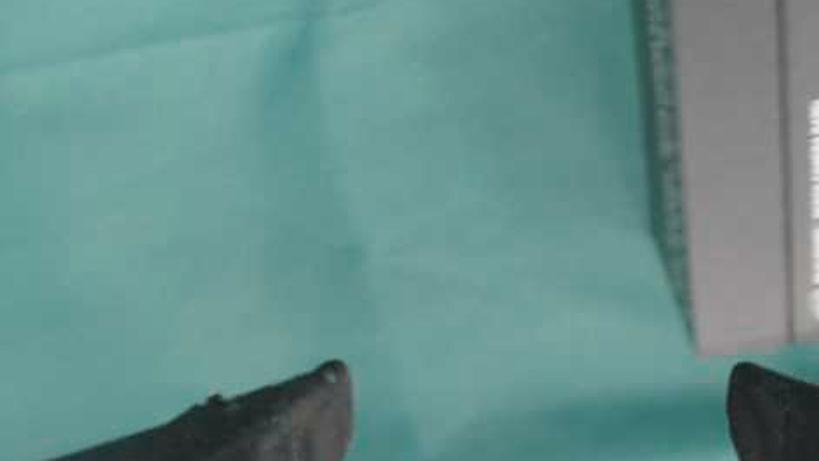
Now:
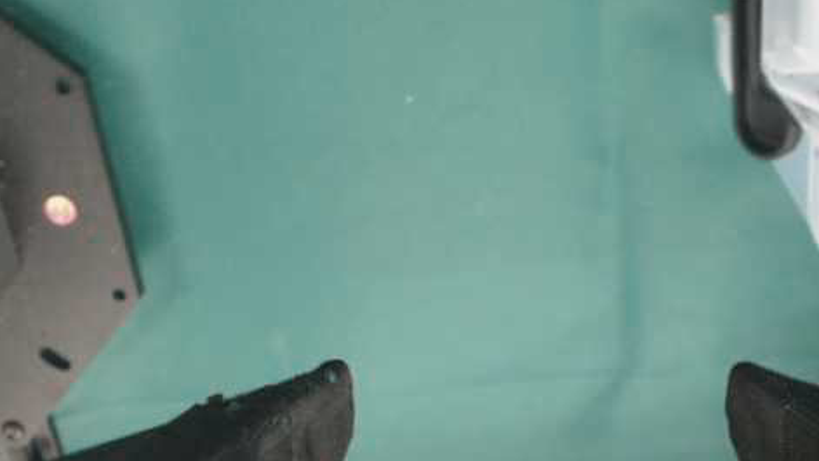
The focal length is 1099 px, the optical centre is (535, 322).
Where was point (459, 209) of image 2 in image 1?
out of view
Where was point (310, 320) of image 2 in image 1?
out of view
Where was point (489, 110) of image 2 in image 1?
out of view
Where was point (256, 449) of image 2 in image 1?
on the gripper
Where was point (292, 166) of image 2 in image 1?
out of view
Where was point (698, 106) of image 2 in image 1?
out of view
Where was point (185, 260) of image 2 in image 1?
out of view
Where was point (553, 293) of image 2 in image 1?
out of view
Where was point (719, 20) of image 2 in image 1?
out of view
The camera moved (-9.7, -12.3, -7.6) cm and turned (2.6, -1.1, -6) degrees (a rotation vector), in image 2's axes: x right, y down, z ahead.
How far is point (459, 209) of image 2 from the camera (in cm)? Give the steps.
Same point in image 1: out of view, so can't triangulate
Estimated depth ≈ 42.4 cm
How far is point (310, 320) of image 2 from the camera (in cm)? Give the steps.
Same point in image 1: out of view, so can't triangulate
Estimated depth ≈ 44.7 cm
